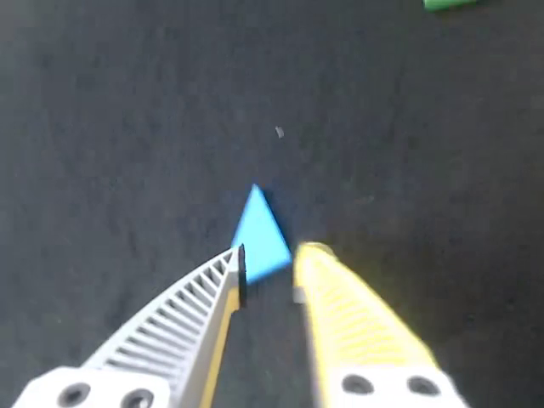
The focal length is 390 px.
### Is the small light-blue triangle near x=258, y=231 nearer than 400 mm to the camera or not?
yes

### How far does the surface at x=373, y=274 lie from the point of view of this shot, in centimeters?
14.8 cm

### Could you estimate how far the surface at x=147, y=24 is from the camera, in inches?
8.3 in

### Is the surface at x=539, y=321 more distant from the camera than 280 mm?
no

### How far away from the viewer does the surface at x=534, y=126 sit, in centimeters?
14.6 cm

